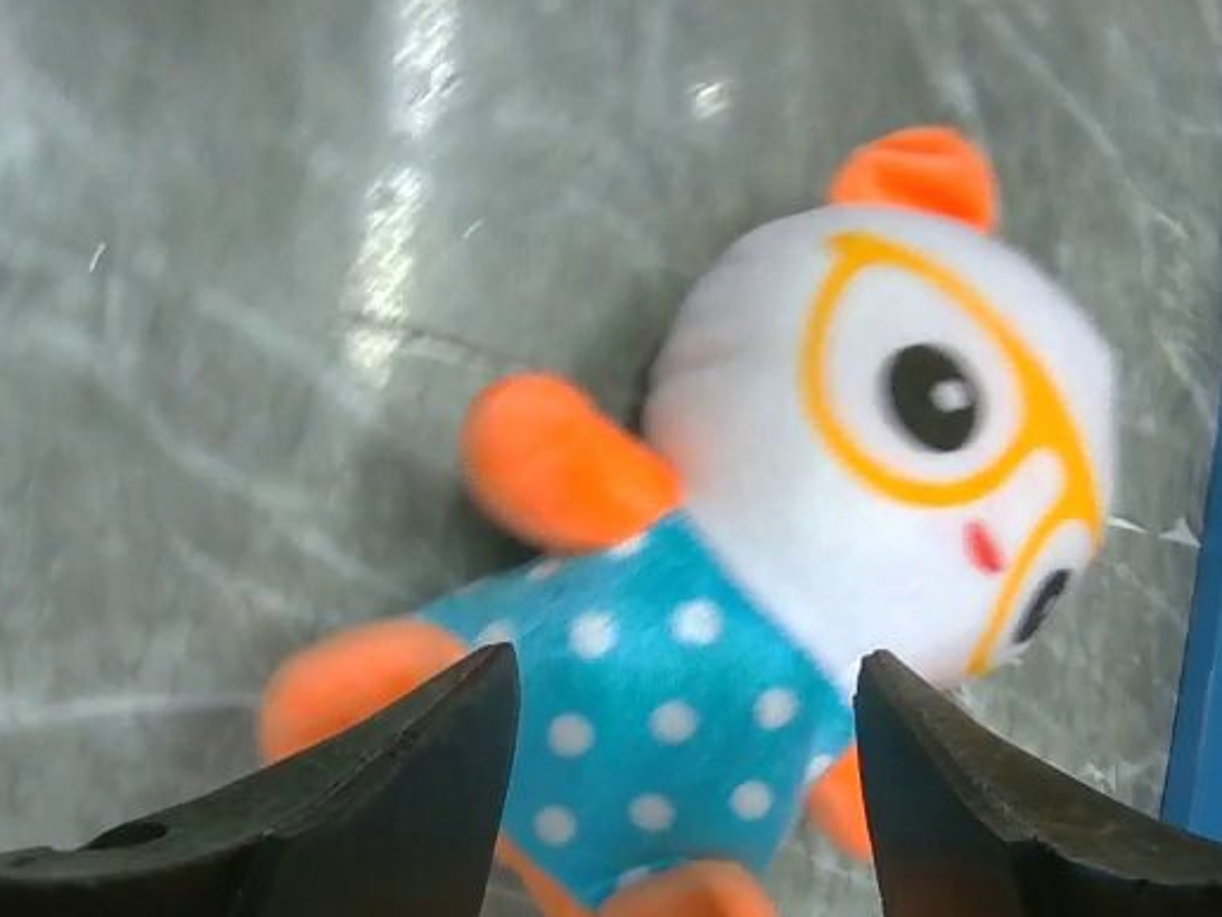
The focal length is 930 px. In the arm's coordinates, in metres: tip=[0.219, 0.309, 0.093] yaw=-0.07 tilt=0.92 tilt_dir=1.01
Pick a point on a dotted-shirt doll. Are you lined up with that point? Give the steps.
Dotted-shirt doll: pixel (747, 629)
Where the gripper would land, going straight down: (628, 646)
Error right in the image ≈ 0.020 m
Error up in the image ≈ 0.002 m
Image right, in the arm's axes = (cos(yaw), sin(yaw)) = (cos(-0.07), sin(-0.07)) = (0.998, -0.070)
Image up, in the arm's axes = (-sin(yaw), cos(yaw)) = (0.070, 0.998)
Move = error right × image right + error up × image up = 0.020 × (0.998, -0.070) + 0.002 × (0.070, 0.998) = (0.020, 0.001) m
Goal = tip + move = (0.219, 0.309) + (0.020, 0.001) = (0.239, 0.310) m
Length of the move = √(0.020² + 0.001²) = 0.02002 m
Lined up (within 0.02 m)? 0.02002 ≥ 0.02, so no
